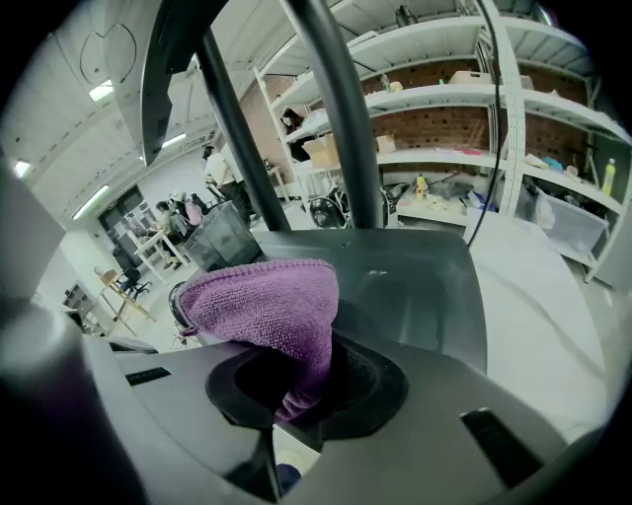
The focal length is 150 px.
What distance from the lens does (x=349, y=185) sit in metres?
0.195

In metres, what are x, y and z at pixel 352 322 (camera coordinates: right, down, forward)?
(0.034, 0.059, 0.118)

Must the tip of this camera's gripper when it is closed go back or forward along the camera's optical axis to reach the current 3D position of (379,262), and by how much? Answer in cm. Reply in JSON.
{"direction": "forward", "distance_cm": 5.2}

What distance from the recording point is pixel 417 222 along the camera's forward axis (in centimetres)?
118.7

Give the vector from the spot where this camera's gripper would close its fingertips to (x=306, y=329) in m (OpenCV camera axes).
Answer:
(0.004, -0.013, -0.034)

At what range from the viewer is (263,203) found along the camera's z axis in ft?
0.981

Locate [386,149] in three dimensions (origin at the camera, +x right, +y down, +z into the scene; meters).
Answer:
(0.617, -0.859, 1.022)

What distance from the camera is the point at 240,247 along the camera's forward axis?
9.07 inches

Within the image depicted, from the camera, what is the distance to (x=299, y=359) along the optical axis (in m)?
0.069

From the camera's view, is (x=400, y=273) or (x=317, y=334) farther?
(x=400, y=273)

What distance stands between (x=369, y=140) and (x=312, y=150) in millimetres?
1306

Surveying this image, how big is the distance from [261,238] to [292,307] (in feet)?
0.880

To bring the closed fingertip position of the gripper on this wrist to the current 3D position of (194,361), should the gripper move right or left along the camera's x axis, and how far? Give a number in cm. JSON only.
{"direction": "left", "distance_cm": 4.2}

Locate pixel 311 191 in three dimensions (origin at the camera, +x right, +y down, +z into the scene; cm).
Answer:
(-0.9, -98.1, 230.2)

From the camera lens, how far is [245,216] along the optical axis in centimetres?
243.3

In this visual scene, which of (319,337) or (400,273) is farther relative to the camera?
(400,273)

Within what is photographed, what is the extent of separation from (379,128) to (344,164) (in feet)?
5.929

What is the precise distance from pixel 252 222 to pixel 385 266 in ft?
9.633

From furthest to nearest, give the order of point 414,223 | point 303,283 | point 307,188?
point 307,188, point 414,223, point 303,283

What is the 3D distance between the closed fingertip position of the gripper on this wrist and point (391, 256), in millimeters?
121

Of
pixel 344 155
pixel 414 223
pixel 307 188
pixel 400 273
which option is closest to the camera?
pixel 400 273

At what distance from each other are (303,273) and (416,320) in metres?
0.097

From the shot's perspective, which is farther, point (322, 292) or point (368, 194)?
point (368, 194)

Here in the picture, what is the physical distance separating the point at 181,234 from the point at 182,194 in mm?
728

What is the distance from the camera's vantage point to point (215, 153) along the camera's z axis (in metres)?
1.894

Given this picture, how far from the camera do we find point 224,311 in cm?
7.0

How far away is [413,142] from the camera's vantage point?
1.163 meters
